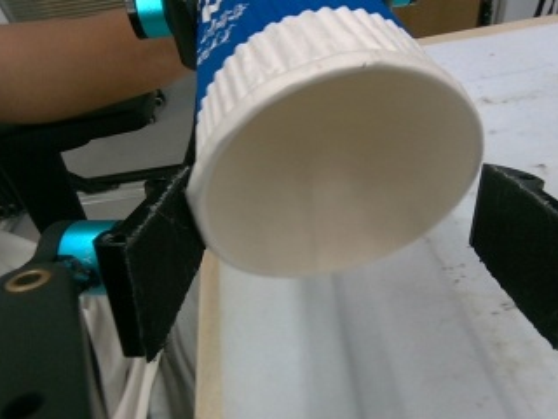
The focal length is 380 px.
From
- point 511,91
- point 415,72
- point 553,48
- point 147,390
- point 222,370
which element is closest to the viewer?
point 415,72

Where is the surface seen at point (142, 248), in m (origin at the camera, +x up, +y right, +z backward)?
(-0.008, -0.027, -0.077)

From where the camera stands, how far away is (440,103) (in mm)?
98

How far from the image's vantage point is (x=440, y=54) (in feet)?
1.588

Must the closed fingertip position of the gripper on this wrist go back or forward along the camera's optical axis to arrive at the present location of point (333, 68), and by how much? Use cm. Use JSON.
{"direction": "back", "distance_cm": 2.5}

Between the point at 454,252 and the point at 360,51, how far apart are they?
0.611 ft

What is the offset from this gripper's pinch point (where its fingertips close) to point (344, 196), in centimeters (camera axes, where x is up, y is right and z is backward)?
(1.3, 0.4, -1.5)

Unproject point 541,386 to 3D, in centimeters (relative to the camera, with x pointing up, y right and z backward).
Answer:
(-8.3, 12.3, -16.6)

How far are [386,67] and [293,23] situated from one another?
0.029 metres

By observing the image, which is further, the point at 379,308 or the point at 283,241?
the point at 379,308

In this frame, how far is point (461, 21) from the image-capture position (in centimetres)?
174.2

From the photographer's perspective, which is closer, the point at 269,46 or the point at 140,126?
the point at 269,46

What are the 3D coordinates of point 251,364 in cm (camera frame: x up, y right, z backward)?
(-8.3, -1.4, -20.4)

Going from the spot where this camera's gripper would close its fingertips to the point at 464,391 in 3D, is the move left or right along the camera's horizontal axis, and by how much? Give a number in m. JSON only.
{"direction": "right", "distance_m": 0.070}

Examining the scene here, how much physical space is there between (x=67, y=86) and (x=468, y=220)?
0.364m

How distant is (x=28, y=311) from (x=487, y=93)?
44.0 cm

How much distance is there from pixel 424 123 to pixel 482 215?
31 millimetres

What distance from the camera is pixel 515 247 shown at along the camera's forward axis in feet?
0.284

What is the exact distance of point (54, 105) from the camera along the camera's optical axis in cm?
37.1

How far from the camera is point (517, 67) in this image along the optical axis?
16.68 inches

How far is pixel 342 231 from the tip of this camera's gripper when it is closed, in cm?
2.1

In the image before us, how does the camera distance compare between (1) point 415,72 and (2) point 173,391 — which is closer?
(1) point 415,72

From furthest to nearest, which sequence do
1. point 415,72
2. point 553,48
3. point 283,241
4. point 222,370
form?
point 553,48, point 222,370, point 283,241, point 415,72

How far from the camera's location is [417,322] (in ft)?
0.666

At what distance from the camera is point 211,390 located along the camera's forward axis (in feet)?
0.646

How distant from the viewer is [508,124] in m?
0.335

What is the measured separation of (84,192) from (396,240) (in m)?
1.657
